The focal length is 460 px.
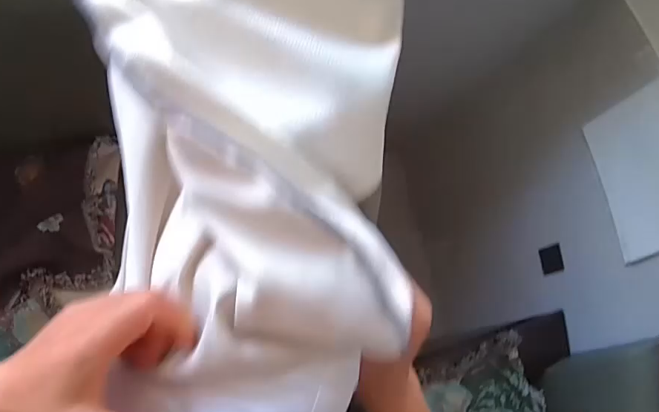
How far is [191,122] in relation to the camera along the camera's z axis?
21.7 centimetres

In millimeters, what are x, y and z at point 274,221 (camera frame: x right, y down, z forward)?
(-25, 7, 211)

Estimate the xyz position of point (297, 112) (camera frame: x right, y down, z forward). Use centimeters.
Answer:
(-1.7, -5.1, 24.7)

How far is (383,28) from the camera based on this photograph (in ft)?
0.977

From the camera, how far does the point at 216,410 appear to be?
8.38 inches

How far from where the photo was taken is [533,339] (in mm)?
1343

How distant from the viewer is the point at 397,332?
0.722 feet

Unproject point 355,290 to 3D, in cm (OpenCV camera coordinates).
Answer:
(1.3, 4.0, 21.5)

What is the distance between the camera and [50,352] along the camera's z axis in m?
0.189

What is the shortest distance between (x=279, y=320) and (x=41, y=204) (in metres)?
0.756

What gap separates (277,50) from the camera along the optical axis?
24.6 cm

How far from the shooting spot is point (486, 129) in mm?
1333

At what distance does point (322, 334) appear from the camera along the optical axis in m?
0.210
